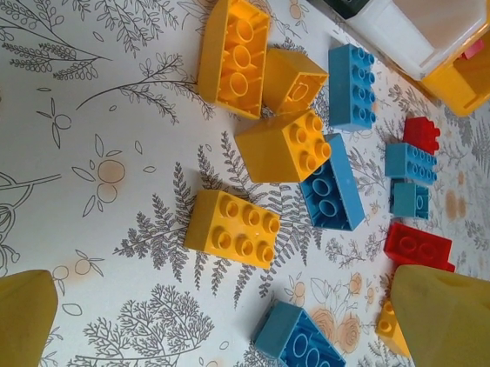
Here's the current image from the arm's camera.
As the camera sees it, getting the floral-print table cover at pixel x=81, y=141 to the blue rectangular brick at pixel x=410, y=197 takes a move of 9 in right, 2 in down and 6 in forward.
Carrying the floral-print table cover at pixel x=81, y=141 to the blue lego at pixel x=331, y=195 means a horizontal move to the right in the frame.
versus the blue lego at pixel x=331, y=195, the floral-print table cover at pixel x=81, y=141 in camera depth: closer
